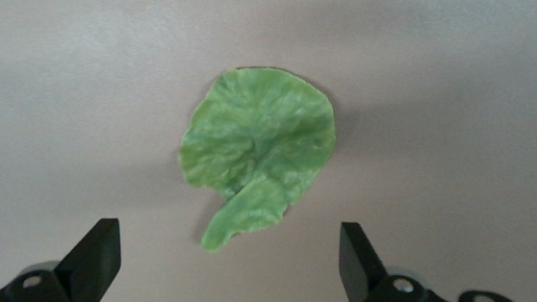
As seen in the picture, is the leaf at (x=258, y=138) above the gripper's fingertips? yes
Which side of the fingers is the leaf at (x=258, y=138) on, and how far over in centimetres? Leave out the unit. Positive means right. +1.3
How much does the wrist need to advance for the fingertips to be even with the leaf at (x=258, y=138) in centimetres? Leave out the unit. 10.8
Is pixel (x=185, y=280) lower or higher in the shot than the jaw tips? lower
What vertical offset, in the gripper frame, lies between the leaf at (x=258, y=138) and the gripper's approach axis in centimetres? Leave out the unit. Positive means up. +2.4
